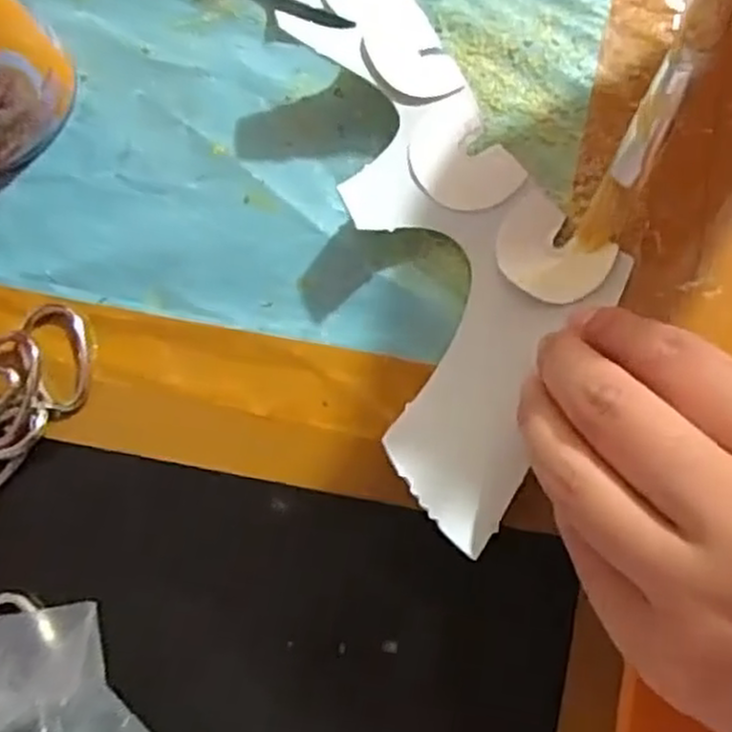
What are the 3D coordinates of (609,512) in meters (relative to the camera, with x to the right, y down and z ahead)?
(0.054, 0.032, 0.165)

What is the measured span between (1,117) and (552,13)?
0.18 meters

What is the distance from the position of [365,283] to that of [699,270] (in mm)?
105

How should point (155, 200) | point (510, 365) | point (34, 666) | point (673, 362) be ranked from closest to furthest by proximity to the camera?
1. point (673, 362)
2. point (34, 666)
3. point (510, 365)
4. point (155, 200)

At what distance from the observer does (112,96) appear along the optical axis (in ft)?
0.89

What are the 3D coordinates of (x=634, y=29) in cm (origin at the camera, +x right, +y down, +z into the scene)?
(9.3, -11.7, 24.5)

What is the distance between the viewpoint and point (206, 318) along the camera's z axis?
24.4 cm

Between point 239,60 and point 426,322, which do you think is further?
point 239,60

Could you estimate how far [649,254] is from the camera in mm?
228

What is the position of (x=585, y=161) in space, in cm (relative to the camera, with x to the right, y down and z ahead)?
(7.2, -6.7, 23.7)

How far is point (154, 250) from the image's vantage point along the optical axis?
0.25 metres

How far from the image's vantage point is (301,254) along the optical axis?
243mm

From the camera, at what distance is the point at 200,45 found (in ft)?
0.88

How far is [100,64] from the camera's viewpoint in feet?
0.89

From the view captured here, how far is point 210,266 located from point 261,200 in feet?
0.09

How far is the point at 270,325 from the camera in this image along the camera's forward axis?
0.793 ft

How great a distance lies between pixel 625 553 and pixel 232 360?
13.2cm

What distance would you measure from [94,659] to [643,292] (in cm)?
17.7

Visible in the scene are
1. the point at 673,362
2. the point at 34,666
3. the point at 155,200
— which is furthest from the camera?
the point at 155,200

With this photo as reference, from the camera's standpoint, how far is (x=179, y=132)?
10.27 inches

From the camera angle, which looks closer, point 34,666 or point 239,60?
point 34,666

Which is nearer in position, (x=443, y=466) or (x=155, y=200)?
(x=443, y=466)

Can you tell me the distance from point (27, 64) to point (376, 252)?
120 millimetres
